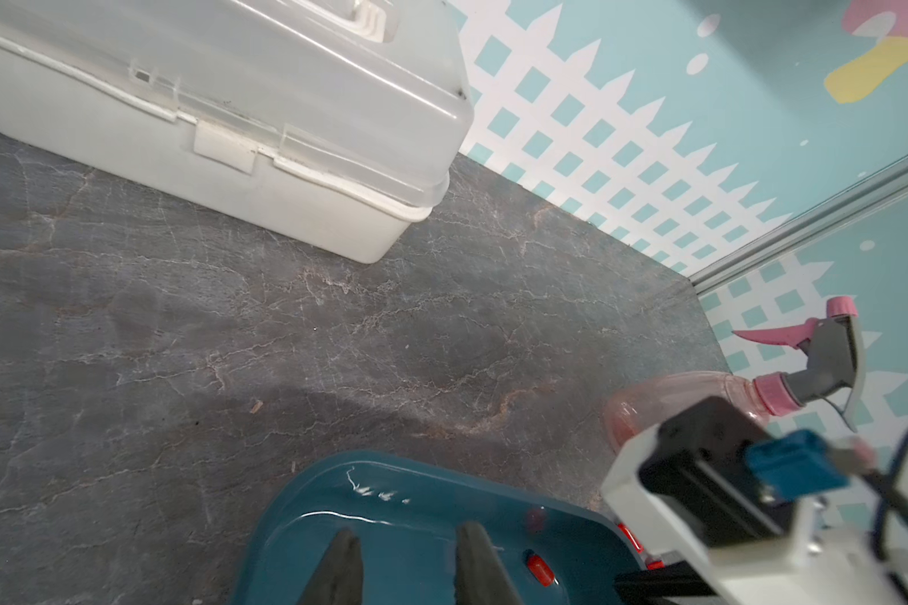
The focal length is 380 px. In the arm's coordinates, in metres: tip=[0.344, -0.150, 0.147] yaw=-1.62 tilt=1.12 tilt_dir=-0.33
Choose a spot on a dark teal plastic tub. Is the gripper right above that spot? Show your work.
Dark teal plastic tub: at (399, 501)
Where the gripper would land: (273, 574)
Offset right in the picture ~ 0.062 m
Offset up in the picture ~ 0.035 m
Picture right, in the arm's axes = (cos(yaw), sin(yaw)) = (cos(-1.62), sin(-1.62)) = (-0.049, -0.999)
Picture up, in the arm's axes = (-sin(yaw), cos(yaw)) = (0.999, -0.049)
Move = offset right * picture right + offset up * picture up = 0.062 * (-0.049, -0.999) + 0.035 * (0.999, -0.049) = (0.032, -0.064) m
Target = tip + move = (0.344, -0.150) + (0.032, -0.064) = (0.376, -0.214) m
Distance to move = sqrt(0.032**2 + (-0.064)**2) = 0.072 m
Lined up (within 0.02 m)? 0.072 >= 0.02, so no
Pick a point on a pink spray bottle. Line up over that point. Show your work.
Pink spray bottle: at (829, 339)
Where the gripper would land: (273, 574)
Offset right in the picture ~ 0.336 m
Offset up in the picture ~ 0.138 m
Picture right, in the arm's axes = (cos(yaw), sin(yaw)) = (cos(-1.62), sin(-1.62)) = (-0.049, -0.999)
Picture up, in the arm's axes = (-sin(yaw), cos(yaw)) = (0.999, -0.049)
Move = offset right * picture right + offset up * picture up = 0.336 * (-0.049, -0.999) + 0.138 * (0.999, -0.049) = (0.121, -0.342) m
Target = tip + move = (0.344, -0.150) + (0.121, -0.342) = (0.465, -0.492) m
Distance to move = sqrt(0.121**2 + (-0.342)**2) = 0.363 m
Lined up to begin with (within 0.02 m)? 0.363 >= 0.02, so no
